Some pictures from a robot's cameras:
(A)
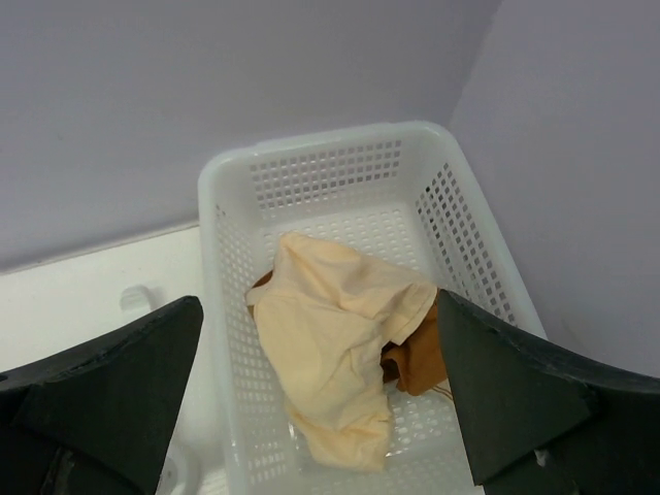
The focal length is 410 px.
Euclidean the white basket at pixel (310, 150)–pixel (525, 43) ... 21.0 centimetres.
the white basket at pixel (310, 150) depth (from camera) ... 41.9 centimetres.
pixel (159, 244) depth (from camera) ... 47.5 centimetres.
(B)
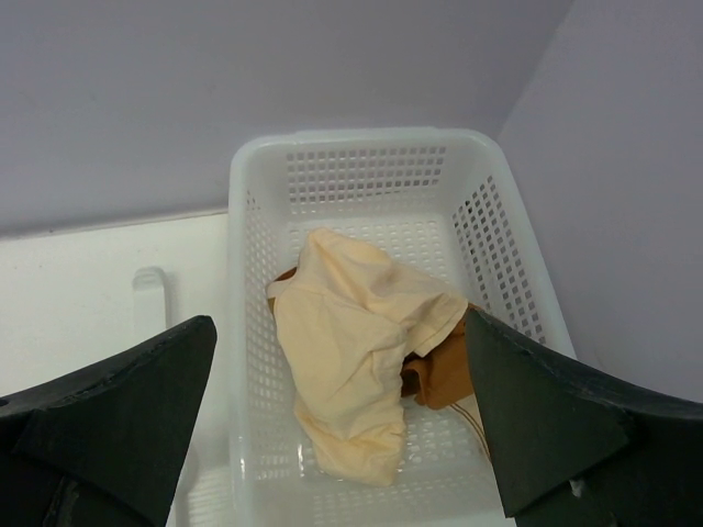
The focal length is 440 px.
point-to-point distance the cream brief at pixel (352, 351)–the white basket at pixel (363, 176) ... 20.4 centimetres.
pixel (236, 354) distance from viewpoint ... 32.5 centimetres.
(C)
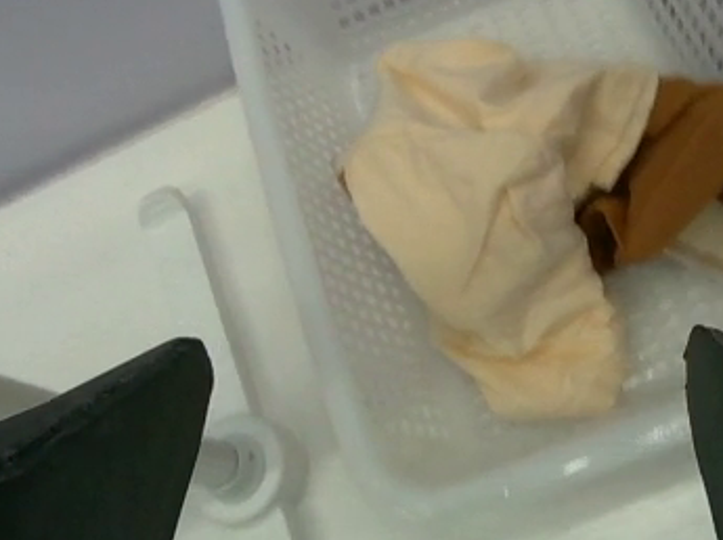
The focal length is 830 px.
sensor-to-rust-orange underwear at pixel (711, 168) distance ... 36.4 centimetres.
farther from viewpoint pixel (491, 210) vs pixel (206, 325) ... Pixel (206, 325).
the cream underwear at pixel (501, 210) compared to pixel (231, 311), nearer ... The cream underwear at pixel (501, 210).
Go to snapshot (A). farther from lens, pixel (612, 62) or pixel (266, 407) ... Pixel (266, 407).
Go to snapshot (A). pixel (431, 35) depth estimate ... 35.0 centimetres.
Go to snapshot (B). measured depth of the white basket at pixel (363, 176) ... 46.0 centimetres.
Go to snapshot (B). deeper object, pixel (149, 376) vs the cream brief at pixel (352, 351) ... The cream brief at pixel (352, 351).
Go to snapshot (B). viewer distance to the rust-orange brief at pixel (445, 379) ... 35.3 centimetres.
